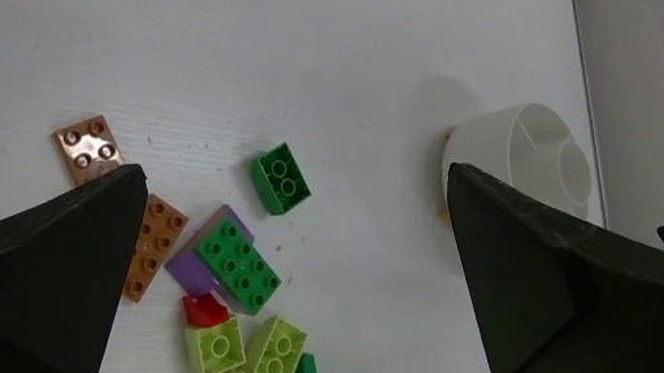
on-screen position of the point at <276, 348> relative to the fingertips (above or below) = below
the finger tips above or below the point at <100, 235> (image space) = above
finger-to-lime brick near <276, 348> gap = 0.25 m
